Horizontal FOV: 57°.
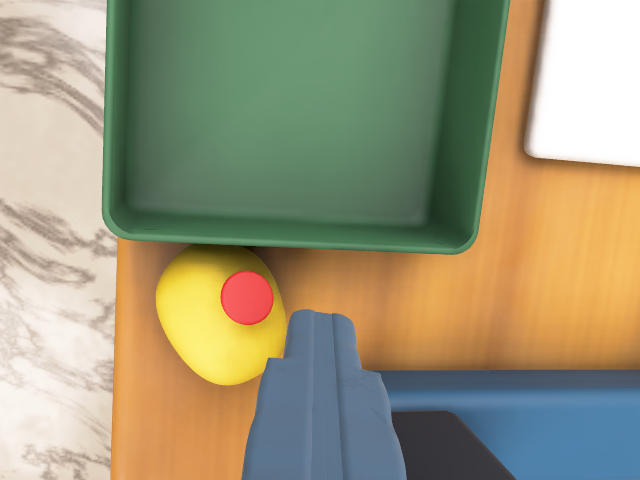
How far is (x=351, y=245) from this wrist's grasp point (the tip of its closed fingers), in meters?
0.040

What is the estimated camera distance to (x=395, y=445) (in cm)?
12.3

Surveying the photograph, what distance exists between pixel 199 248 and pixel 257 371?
2.12 inches

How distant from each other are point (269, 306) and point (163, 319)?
0.045 metres

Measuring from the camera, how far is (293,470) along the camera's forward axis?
10.9 cm

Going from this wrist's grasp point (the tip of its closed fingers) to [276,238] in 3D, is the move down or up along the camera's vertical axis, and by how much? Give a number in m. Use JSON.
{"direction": "up", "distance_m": 0.037}

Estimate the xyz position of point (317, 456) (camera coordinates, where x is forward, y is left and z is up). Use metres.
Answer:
(0.116, 0.000, -0.042)

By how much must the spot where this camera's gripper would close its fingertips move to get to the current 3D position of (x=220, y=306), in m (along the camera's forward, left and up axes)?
(0.016, 0.036, 0.011)

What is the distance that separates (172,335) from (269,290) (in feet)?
0.143

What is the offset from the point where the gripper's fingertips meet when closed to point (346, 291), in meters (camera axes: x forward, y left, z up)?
(0.071, -0.013, 0.012)

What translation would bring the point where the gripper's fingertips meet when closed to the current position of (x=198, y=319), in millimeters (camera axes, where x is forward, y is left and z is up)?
(19, 45, 6)

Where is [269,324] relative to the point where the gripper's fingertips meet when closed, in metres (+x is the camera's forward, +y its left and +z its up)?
(0.025, 0.019, 0.003)

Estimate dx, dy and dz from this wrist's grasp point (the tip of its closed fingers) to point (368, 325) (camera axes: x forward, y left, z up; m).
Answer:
(0.077, -0.024, -0.005)

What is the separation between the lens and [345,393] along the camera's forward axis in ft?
0.466

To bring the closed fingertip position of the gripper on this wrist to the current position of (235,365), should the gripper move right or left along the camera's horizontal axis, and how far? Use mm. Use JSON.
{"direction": "left", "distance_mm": 32}

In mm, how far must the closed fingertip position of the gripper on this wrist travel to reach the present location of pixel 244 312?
29

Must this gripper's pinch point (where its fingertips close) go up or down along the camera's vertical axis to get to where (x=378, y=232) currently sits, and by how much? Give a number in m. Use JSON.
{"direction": "up", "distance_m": 0.039}

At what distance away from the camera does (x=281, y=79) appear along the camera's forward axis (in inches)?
9.78

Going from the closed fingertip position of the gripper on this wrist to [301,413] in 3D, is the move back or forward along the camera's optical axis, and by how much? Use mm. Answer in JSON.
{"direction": "back", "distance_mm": 76}

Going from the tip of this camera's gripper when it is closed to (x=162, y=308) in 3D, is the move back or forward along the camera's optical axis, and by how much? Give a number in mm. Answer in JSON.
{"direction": "forward", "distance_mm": 26}
